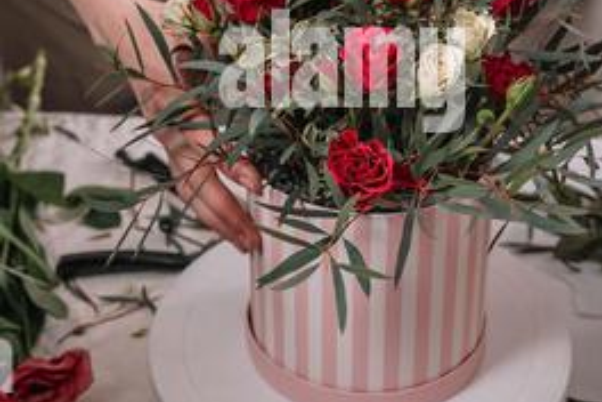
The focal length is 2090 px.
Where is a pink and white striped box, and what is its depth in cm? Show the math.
Position in the image: (379, 323)
Edges: (251, 352), (484, 284)
Apparent size = √((484 - 251)² + (352 - 284)²) = 243 px
Physical size ≈ 16.2 cm
Depth = focal length × physical size / apparent size = 2090 × 16.2 / 243 = 139.3 cm
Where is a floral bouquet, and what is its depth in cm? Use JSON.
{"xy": [386, 126], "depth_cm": 131.3}
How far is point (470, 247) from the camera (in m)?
1.385
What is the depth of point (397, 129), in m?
1.329
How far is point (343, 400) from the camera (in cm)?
139.8
